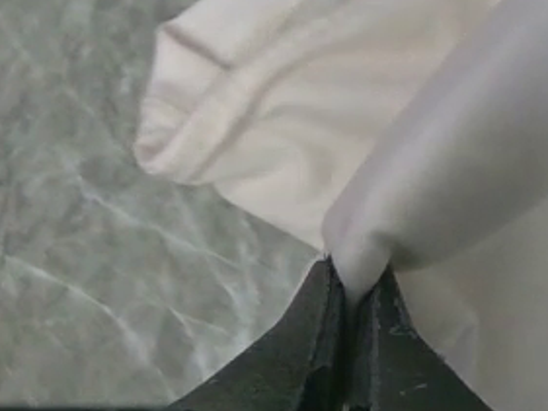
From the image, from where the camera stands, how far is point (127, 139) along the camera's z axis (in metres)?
0.276

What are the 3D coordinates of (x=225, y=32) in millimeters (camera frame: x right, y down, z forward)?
(-16, -59, 265)

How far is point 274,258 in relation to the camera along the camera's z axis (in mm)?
260

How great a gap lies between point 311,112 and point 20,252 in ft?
0.385

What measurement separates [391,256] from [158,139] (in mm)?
154

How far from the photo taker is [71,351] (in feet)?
0.928

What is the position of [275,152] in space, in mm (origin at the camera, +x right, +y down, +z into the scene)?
(1, -18, 259)

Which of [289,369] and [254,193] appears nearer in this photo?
[289,369]

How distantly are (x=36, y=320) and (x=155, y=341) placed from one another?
46 mm

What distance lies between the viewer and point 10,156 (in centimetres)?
28.9

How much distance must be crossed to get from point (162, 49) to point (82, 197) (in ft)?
0.194

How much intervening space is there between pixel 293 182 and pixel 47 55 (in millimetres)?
101

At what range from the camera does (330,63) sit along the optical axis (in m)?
0.252

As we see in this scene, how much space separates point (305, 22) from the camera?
0.840 feet

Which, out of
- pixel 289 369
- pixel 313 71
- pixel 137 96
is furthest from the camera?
pixel 137 96

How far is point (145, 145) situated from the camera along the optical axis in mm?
274

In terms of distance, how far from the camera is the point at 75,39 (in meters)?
0.281

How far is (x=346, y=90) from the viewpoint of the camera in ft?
0.819

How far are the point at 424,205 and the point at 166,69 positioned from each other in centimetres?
16.1

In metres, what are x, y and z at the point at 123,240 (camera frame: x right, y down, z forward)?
(-0.051, 0.012, 0.277)

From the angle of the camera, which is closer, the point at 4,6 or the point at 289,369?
the point at 289,369

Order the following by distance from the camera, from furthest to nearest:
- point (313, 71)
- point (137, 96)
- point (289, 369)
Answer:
point (137, 96) → point (313, 71) → point (289, 369)
